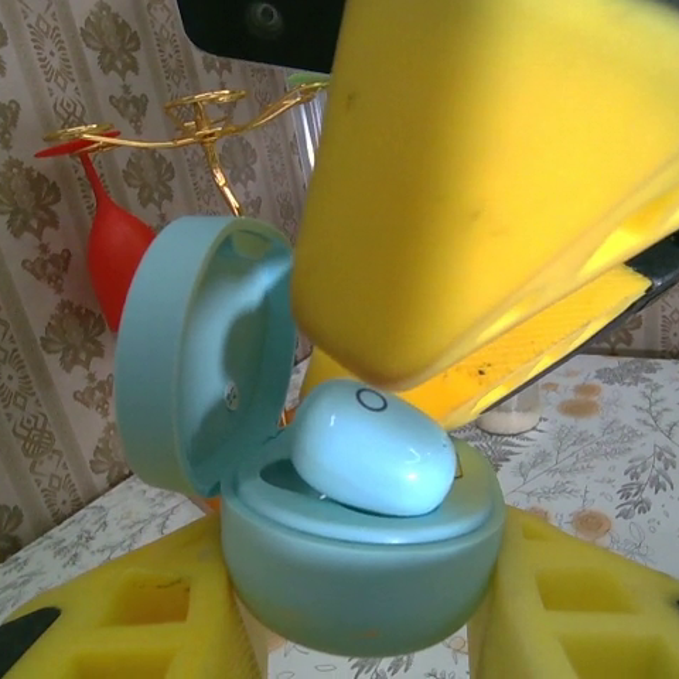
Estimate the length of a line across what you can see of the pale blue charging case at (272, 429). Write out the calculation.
True span ≈ 5.6 cm
Edge pixels: (134, 277), (455, 630)
Span in the image = √((455 - 134)² + (630 - 277)²) = 477 px
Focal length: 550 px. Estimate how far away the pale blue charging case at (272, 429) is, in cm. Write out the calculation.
Depth = focal length · true span / span in the image = 550 · 5.6 / 477 = 6.5 cm
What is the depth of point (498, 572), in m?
0.07
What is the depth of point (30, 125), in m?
0.50
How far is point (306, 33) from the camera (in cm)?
12.2
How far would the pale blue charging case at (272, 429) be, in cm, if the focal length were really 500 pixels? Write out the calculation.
Depth = focal length · true span / span in the image = 500 · 5.6 / 477 = 5.9 cm
